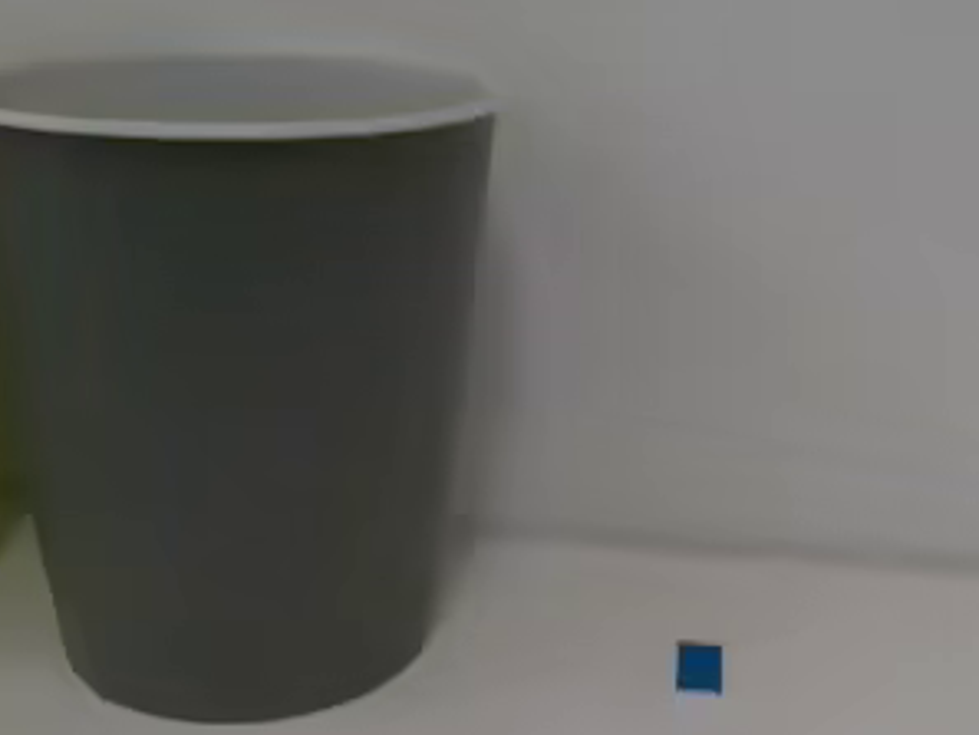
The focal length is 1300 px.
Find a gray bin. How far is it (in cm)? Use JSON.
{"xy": [232, 377], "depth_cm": 43.0}
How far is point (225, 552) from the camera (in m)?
0.463
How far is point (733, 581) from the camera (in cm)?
62.3
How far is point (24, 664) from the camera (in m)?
0.529
